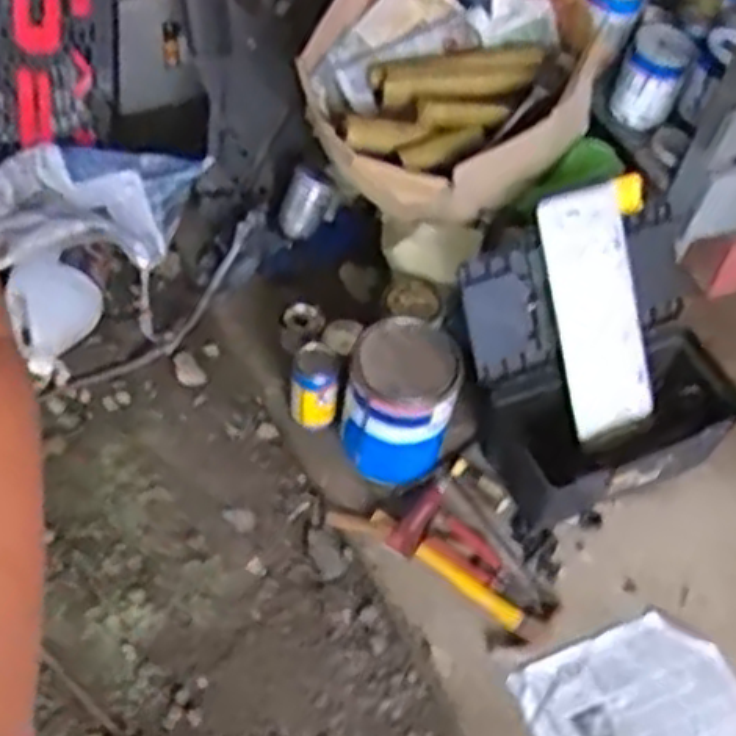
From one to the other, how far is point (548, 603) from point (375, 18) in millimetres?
1052

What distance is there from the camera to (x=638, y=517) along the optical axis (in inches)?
63.25

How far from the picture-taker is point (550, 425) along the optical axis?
163.1 centimetres

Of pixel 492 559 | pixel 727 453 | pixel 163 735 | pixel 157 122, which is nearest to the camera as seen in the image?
pixel 163 735

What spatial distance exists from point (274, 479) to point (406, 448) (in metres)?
0.24

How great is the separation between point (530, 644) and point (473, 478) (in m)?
0.31

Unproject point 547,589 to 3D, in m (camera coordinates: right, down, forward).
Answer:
(0.277, 0.343, 1.543)

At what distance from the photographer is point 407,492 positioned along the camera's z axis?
1621 mm

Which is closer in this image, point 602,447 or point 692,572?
point 692,572

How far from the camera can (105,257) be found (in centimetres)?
189.6

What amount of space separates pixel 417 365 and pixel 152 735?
67.6 cm

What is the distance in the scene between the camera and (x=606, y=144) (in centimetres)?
186.4

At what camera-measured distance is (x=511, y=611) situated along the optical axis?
1505 millimetres

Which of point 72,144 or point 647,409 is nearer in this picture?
point 647,409

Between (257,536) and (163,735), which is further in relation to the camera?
(257,536)

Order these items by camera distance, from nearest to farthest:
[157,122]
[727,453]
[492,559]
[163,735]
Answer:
[163,735] → [492,559] → [727,453] → [157,122]

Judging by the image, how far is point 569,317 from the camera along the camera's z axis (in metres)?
1.63

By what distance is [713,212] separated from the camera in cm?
173.8

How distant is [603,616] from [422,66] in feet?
3.16

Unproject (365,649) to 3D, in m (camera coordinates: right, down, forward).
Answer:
(-0.003, 0.431, 1.525)

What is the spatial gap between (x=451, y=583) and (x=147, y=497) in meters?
0.53

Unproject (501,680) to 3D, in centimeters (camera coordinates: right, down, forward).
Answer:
(19.7, 46.0, 145.9)

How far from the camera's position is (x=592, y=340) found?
1.64 metres
